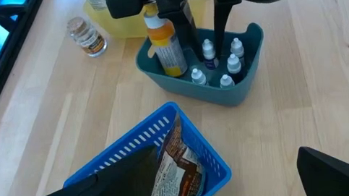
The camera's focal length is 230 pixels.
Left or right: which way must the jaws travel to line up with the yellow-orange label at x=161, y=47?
left
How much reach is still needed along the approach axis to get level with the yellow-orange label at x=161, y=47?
21.7 cm more.
